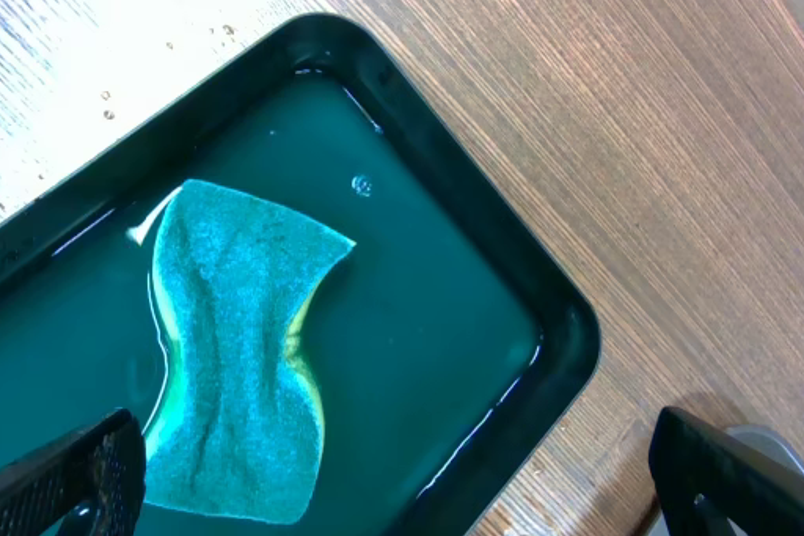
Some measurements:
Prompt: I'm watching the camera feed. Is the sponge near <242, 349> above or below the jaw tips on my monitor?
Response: The sponge near <242, 349> appears above the jaw tips in the picture.

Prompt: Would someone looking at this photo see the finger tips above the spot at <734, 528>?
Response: Yes.

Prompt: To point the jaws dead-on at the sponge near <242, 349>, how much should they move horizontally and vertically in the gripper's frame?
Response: Move the gripper 5.3 cm left and 3.5 cm down.

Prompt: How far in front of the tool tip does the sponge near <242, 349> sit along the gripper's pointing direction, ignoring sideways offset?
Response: The sponge near <242, 349>: 7.4 cm.

